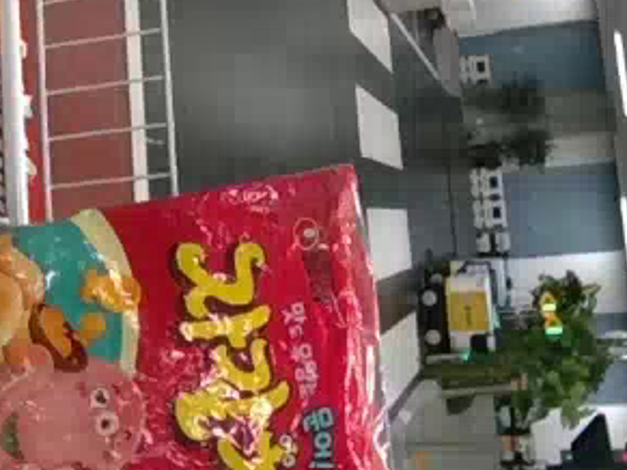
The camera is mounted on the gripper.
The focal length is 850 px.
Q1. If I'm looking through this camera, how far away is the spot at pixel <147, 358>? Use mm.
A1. 388 millimetres

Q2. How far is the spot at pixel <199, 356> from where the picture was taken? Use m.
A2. 0.394 metres

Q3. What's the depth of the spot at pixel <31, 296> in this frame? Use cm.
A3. 38.2 centimetres

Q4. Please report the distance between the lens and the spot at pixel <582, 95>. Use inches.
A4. 297.0 inches

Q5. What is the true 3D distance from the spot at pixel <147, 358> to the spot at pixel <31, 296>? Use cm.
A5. 5.9 centimetres

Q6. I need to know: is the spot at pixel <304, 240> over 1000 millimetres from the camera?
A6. Nope

